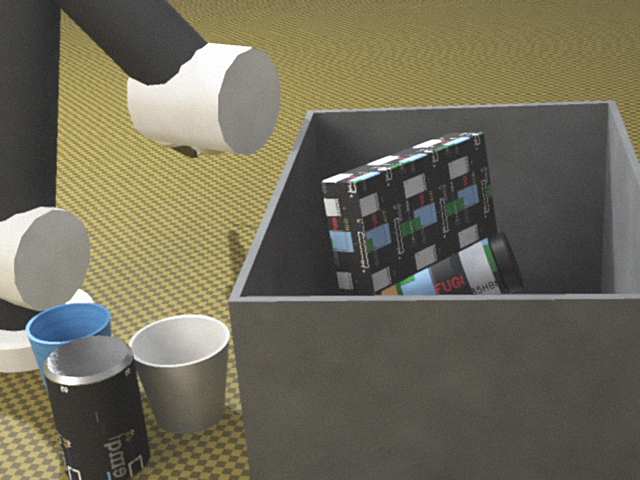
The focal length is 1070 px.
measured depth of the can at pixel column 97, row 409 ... 34.2 inches
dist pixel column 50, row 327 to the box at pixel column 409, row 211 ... 14.1 inches
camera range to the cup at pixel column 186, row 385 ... 36.9 inches
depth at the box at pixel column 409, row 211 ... 34.2 inches
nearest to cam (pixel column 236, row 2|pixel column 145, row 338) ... pixel column 145, row 338
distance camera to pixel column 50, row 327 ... 39.0 inches
